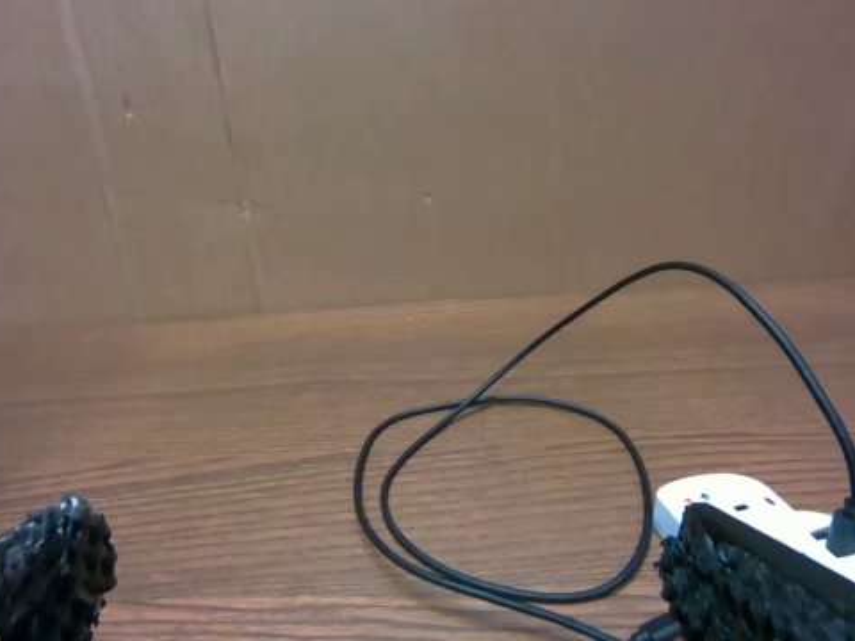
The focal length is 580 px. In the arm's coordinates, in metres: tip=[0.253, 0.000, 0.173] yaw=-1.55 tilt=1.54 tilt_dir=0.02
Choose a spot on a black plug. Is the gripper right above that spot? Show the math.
Black plug: pixel (852, 524)
Where the gripper would land: below the picture
Offset right in the picture ~ 0.175 m
Offset up in the picture ~ 0.101 m
Picture right, in the arm's axes = (cos(yaw), sin(yaw)) = (cos(-1.55), sin(-1.55)) = (0.021, -1.000)
Picture up, in the arm's axes = (-sin(yaw), cos(yaw)) = (1.000, 0.021)
Move = offset right * picture right + offset up * picture up = 0.175 * (0.021, -1.000) + 0.101 * (1.000, 0.021) = (0.105, -0.173) m
Goal = tip + move = (0.253, 0.000) + (0.105, -0.173) = (0.358, -0.173) m
Distance to move = sqrt(0.105**2 + (-0.173)**2) = 0.202 m
Lined up (within 0.02 m)? 0.202 >= 0.02, so no
